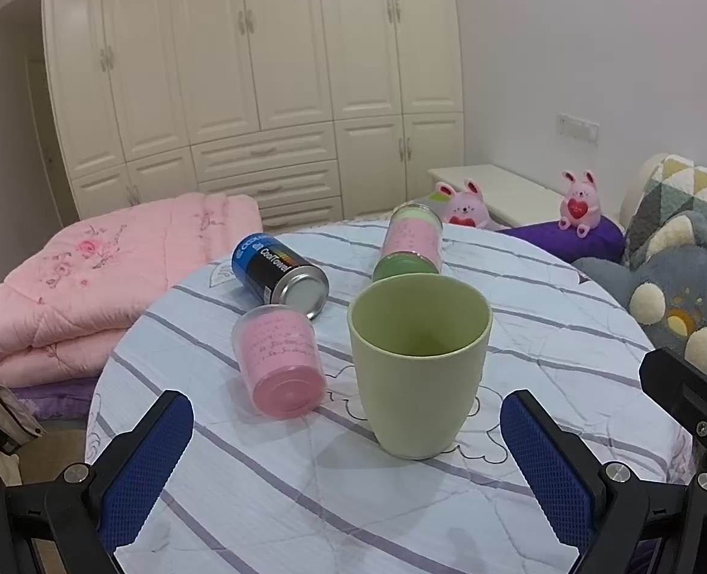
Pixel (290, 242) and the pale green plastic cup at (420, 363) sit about 0.40 m from each other.
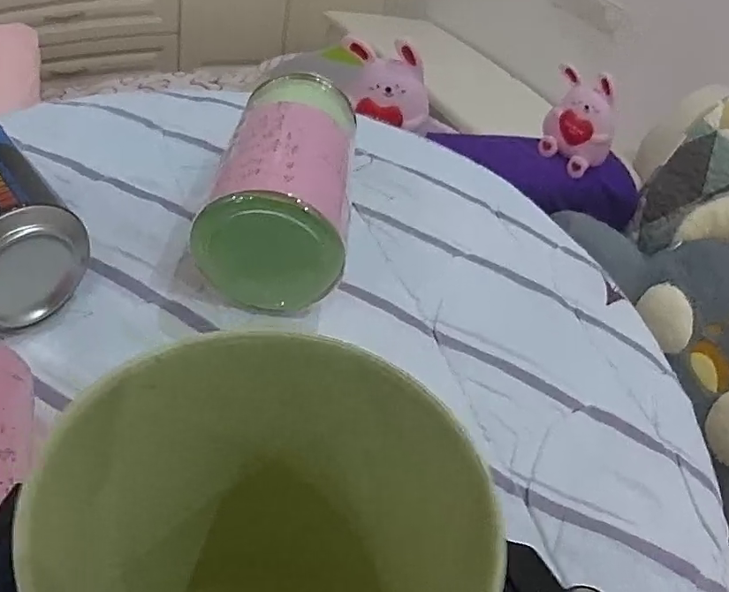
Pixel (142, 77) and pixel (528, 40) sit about 1.28 m from each other.
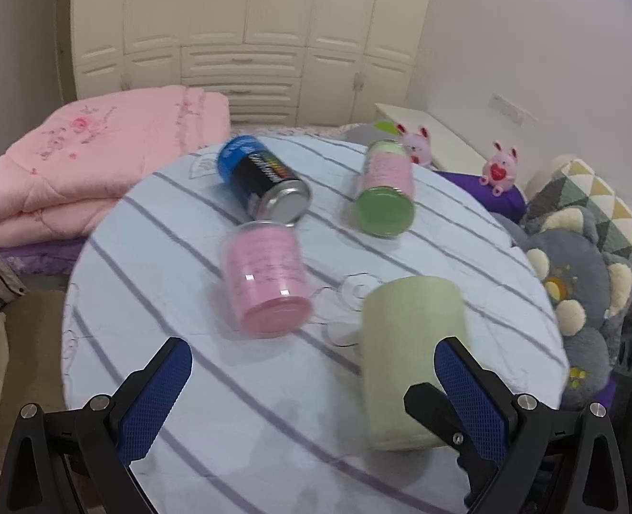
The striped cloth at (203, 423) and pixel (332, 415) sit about 0.09 m from each other.
